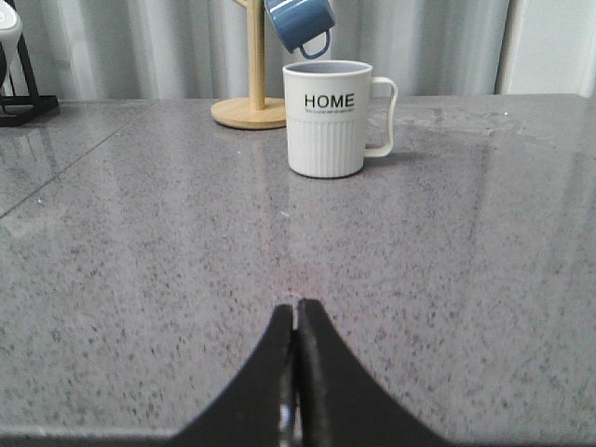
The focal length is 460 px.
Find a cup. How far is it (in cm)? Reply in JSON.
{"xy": [328, 92], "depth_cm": 39.9}
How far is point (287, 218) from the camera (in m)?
0.36
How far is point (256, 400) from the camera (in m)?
0.07
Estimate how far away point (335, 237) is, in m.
0.34
